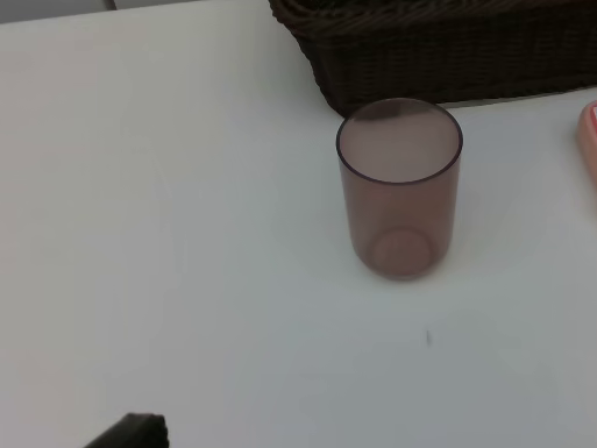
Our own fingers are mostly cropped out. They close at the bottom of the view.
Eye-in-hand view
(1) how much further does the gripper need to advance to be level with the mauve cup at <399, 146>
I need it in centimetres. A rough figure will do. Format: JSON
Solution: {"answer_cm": 30}
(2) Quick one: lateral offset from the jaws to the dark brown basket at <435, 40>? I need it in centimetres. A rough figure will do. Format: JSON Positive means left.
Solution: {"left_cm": -4}
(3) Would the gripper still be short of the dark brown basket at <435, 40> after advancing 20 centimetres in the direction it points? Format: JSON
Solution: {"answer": true}
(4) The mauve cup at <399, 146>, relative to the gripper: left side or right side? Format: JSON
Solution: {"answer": "right"}
